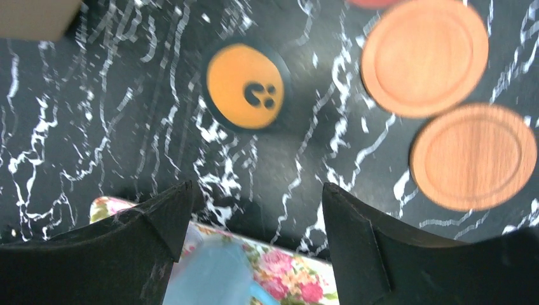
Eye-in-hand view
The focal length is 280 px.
Q1. Select the object closer to the gripper's fingertips: the yellow-orange coaster at pixel column 246, row 74 or the floral tray at pixel column 294, row 276.
A1. the yellow-orange coaster

Q2. Which horizontal way, in image terms, does the orange coaster at pixel column 425, row 53 need to be moved to align with the gripper?
A2. left

Q3. Down or up in the picture: which way must the orange coaster at pixel column 425, row 53 go to end up at the floral tray at pixel column 294, row 276?
A3. down

